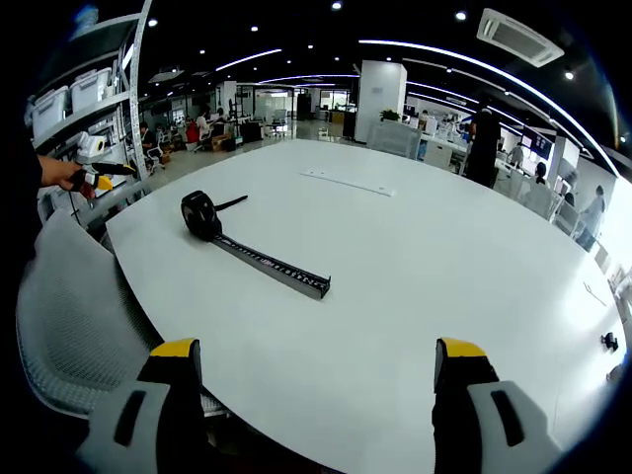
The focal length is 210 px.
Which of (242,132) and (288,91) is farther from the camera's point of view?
(288,91)

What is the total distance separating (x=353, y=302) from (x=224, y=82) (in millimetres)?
6870

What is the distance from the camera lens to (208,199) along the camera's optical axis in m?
0.342

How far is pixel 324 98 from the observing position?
509.0cm

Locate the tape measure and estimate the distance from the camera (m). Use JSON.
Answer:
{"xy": [201, 212], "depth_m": 0.330}

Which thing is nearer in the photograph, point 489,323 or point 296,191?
point 489,323

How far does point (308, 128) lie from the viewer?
5.103 m

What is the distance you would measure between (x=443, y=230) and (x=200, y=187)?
0.702 metres

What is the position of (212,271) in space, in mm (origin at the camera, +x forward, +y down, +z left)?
(301, 43, 170)

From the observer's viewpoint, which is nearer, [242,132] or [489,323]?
[489,323]

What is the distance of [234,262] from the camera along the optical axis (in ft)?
1.052

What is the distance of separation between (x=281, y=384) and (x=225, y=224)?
332 mm

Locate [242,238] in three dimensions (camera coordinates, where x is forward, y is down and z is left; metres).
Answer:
(0.370, -0.010, 0.143)

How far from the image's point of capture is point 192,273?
294 mm

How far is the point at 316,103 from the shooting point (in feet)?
17.031

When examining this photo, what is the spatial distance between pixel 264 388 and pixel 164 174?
13.698 ft

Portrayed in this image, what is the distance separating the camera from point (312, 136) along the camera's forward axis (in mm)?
4740

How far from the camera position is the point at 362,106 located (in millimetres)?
4508
